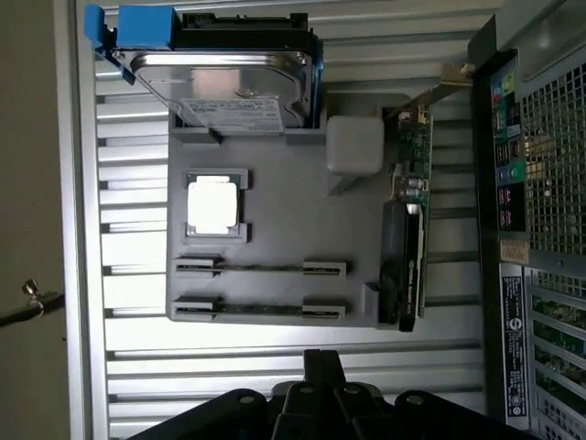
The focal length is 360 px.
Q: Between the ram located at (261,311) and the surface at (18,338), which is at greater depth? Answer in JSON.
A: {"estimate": "surface at (18,338)"}
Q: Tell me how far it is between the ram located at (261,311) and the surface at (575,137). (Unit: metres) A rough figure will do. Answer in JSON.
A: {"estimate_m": 0.25}
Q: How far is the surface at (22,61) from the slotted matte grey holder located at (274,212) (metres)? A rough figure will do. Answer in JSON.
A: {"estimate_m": 1.49}
